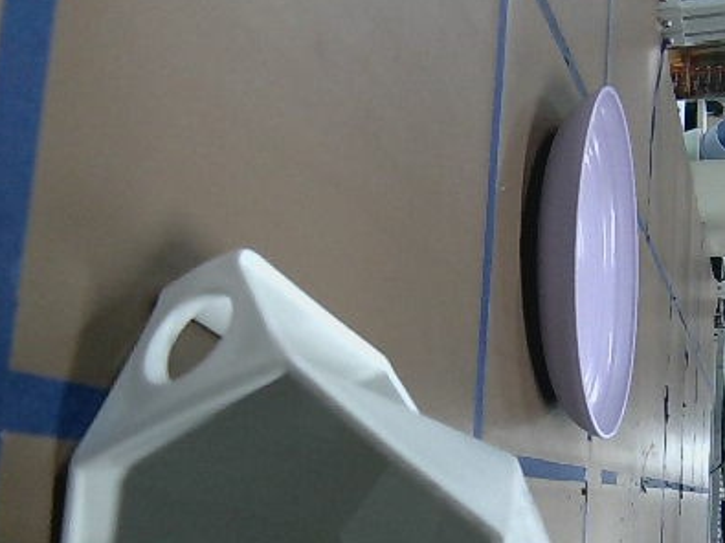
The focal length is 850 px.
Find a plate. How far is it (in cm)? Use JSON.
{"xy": [604, 301], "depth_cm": 56.6}
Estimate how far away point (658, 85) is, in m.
0.86
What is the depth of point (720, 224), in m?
1.58
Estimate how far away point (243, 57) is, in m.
0.19
